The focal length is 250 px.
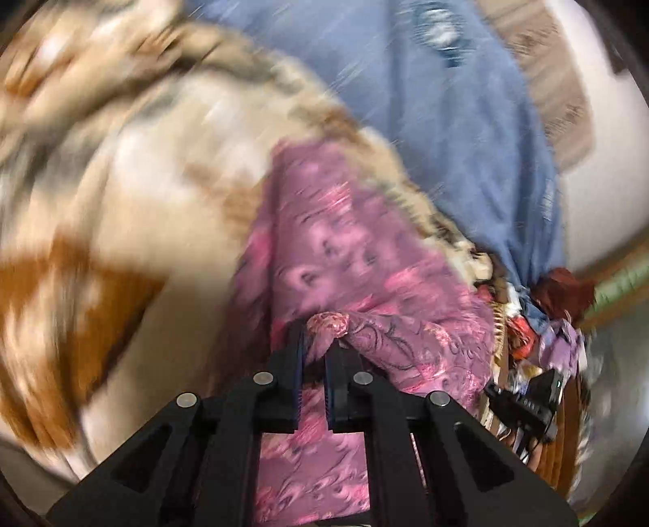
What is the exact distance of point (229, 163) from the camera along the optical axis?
0.17 m

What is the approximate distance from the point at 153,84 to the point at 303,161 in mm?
164

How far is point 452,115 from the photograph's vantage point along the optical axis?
0.36 meters

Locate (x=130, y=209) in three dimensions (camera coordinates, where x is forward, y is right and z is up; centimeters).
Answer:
(11.2, -10.4, 3.2)

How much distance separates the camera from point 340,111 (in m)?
0.34

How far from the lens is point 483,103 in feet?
1.10

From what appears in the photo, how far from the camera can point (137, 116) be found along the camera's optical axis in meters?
0.11

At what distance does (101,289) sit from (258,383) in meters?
0.10

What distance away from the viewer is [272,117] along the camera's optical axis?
215mm

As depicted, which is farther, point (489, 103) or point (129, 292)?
point (489, 103)

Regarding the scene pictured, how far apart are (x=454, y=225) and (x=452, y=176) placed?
12.0cm

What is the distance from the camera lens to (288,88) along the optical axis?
27.0 cm

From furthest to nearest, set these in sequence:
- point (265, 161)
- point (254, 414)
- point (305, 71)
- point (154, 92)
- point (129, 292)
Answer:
point (305, 71), point (265, 161), point (154, 92), point (129, 292), point (254, 414)

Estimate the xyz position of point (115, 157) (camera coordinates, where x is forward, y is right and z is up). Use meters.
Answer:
(0.103, -0.117, 0.064)

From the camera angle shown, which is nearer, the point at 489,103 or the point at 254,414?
the point at 254,414

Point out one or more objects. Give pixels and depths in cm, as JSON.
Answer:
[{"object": "blue sheet", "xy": [467, 121], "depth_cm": 36.3}]

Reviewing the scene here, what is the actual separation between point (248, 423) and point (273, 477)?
0.08m

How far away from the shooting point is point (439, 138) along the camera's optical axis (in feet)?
1.27
